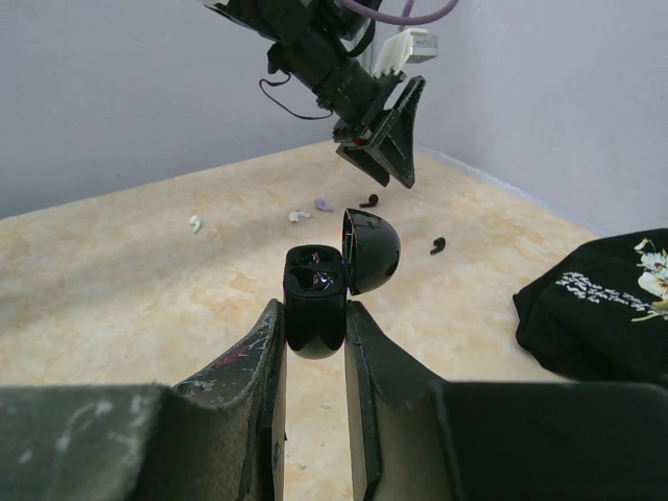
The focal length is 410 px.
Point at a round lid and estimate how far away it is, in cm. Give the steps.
Location: (371, 251)
Edges: (371, 214), (371, 290)
Apparent span = 290 - 214 = 76 px
True span ~ 2.5 cm
Distance from the camera = focal length * true span / apparent span = 410 * 2.5 / 76 = 13.5 cm
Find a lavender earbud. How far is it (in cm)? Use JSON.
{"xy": [324, 206], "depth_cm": 62.1}
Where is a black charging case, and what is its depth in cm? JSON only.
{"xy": [313, 297], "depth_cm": 12.4}
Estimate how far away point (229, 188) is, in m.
0.669
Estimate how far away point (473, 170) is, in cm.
73.4
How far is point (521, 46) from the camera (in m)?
0.595
